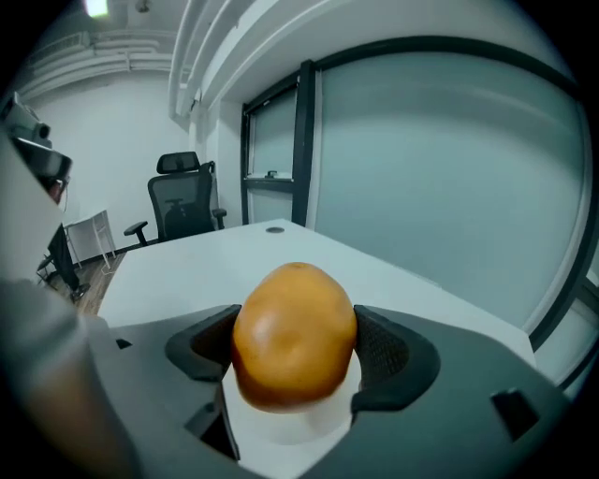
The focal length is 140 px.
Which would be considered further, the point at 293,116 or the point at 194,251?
the point at 293,116

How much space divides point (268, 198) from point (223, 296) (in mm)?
1279

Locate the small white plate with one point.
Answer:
[281, 434]

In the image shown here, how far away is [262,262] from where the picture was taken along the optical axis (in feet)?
1.130

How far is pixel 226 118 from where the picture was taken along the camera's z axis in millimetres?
1158

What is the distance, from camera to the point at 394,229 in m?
0.658

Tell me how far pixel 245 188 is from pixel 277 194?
58.9 centimetres

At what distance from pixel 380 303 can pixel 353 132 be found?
2.811 feet

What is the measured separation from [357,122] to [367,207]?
19.36 inches

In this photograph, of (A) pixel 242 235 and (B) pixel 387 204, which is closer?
(A) pixel 242 235

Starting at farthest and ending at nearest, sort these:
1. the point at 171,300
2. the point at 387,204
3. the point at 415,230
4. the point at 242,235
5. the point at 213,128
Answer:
1. the point at 213,128
2. the point at 387,204
3. the point at 415,230
4. the point at 242,235
5. the point at 171,300

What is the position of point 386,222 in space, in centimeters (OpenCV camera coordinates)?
(47.9, -7.8, 68.3)

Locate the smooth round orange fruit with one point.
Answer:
(294, 332)

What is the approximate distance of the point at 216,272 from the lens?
292 millimetres

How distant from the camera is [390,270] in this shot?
330 mm

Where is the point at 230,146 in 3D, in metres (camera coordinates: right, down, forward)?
(-0.734, -1.004, 1.327)

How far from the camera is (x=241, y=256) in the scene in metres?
0.360

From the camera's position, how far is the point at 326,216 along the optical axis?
3.164ft

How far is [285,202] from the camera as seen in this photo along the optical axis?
47.58 inches
